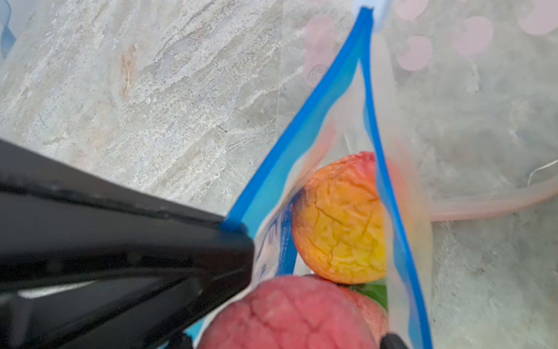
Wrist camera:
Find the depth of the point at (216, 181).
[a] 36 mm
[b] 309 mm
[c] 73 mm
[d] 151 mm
b
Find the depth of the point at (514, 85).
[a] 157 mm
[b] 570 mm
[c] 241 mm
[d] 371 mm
c
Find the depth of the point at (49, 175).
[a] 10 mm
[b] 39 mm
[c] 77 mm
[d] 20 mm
c
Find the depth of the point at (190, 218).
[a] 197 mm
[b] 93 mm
b
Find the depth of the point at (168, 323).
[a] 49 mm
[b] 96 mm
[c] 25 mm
b
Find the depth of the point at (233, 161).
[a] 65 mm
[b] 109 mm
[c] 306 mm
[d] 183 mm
c
